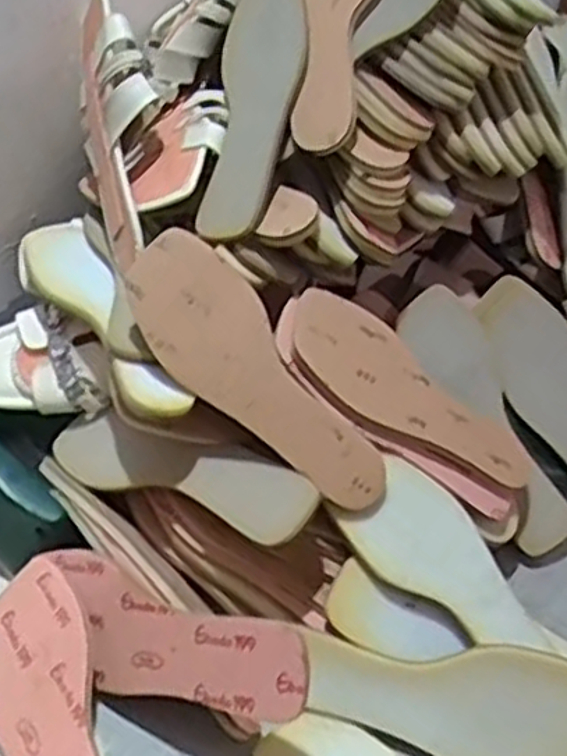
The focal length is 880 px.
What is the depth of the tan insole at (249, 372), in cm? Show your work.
Edges: (137, 257), (380, 500)
Actual size ≈ 25.2 cm
Size in pixels = sqrt((380 - 137)^2 + (500 - 257)^2) = 344 px
Depth = focal length * actual size / size in pixels = 880 * 25.2 / 344 = 64.5 cm
